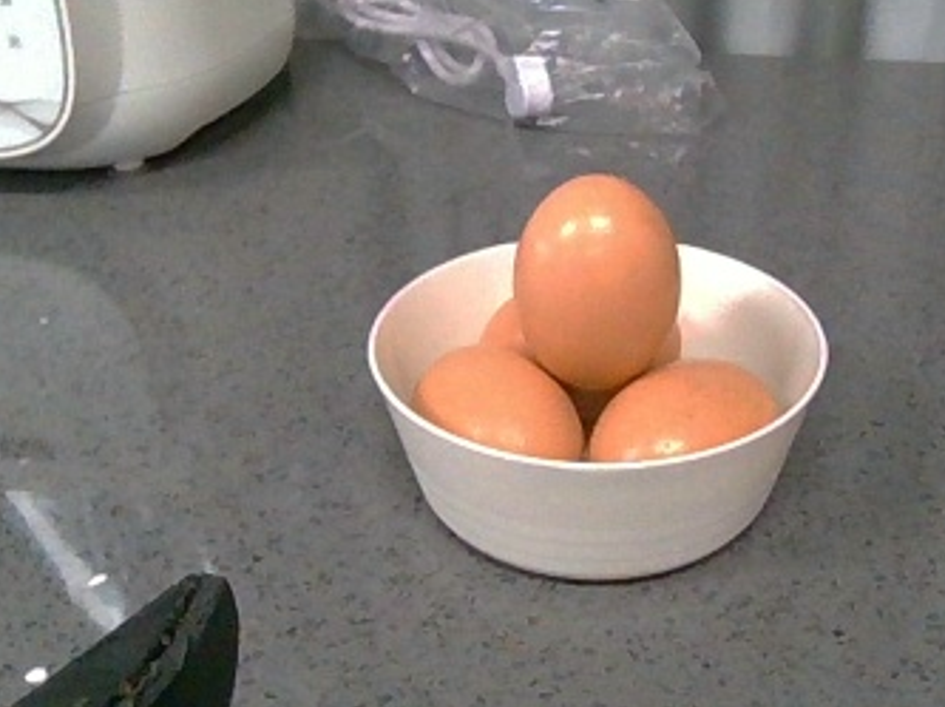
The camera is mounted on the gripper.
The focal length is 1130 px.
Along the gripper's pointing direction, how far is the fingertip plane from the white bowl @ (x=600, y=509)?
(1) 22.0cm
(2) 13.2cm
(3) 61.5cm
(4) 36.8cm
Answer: (2) 13.2cm
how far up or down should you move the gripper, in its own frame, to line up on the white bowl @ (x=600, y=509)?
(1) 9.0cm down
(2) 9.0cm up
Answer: (1) 9.0cm down
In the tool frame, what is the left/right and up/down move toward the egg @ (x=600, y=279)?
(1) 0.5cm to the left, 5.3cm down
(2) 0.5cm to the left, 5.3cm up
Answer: (1) 0.5cm to the left, 5.3cm down
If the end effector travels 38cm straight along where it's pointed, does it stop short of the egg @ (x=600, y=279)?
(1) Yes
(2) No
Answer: (2) No
